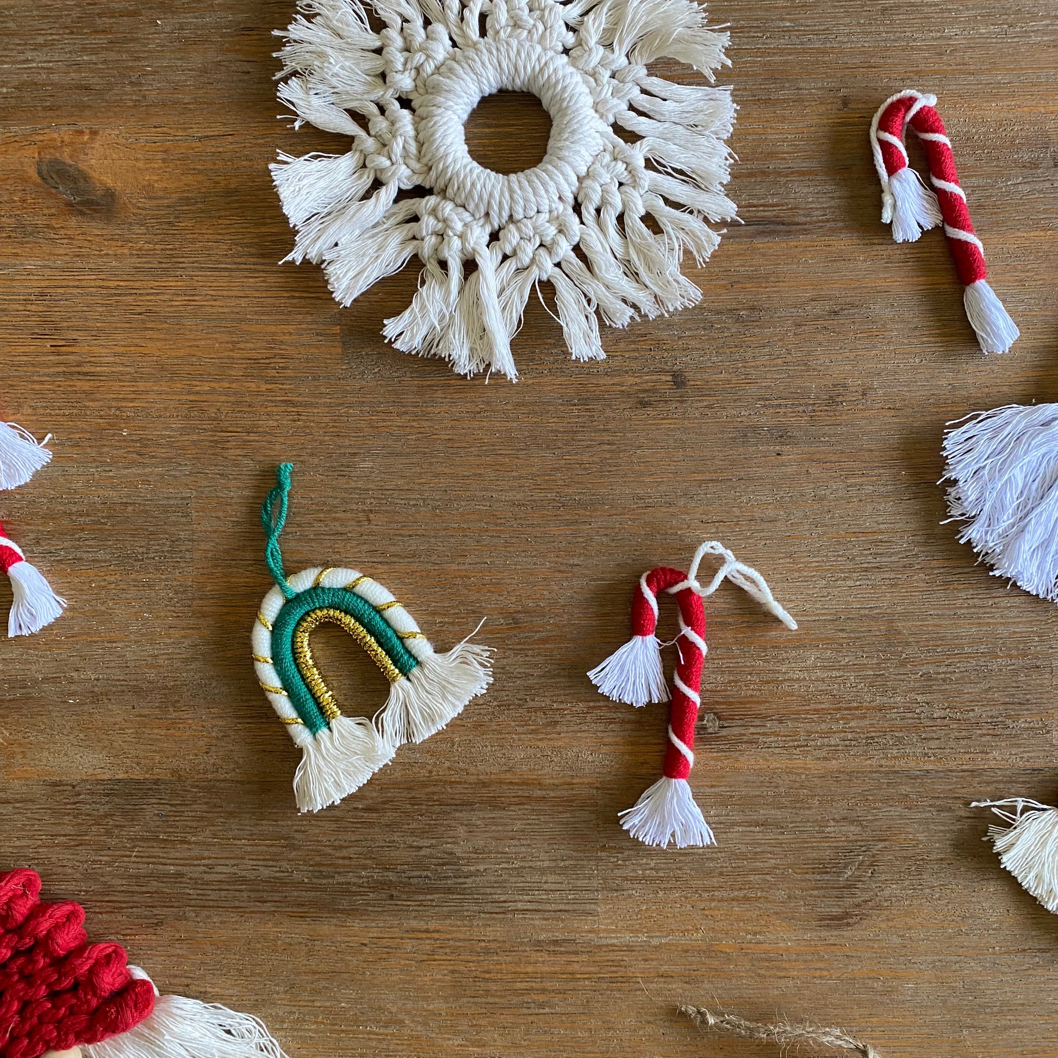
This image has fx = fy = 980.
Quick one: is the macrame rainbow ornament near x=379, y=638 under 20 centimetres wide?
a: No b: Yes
b: Yes
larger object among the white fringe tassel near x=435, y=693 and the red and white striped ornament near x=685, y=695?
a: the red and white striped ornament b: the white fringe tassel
a: the red and white striped ornament
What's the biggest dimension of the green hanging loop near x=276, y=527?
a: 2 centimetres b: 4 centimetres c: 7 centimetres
b: 4 centimetres
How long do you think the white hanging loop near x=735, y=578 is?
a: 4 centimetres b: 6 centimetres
a: 4 centimetres
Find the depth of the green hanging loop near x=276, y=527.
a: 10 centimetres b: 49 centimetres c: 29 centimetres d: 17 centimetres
c: 29 centimetres
